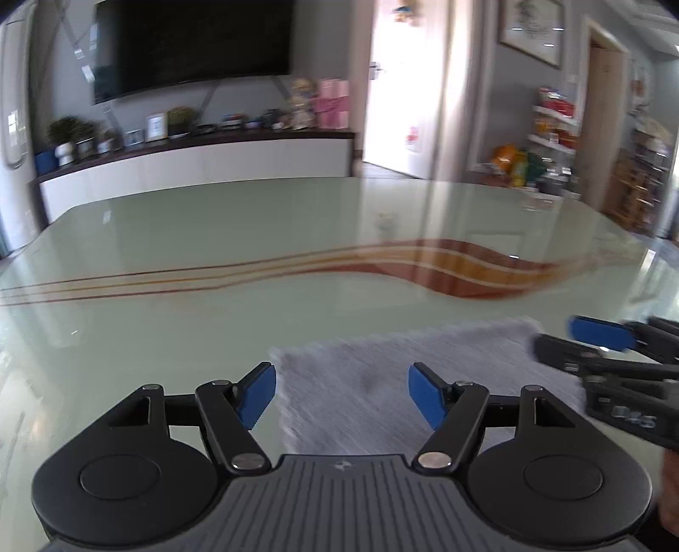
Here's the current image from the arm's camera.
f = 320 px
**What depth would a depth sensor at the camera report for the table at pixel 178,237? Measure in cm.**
~35.6 centimeters

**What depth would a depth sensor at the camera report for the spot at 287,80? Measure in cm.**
~148.3 centimeters

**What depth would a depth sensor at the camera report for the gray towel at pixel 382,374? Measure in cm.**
~20.7 centimeters

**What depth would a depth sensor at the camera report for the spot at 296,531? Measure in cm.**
~4.4 centimeters

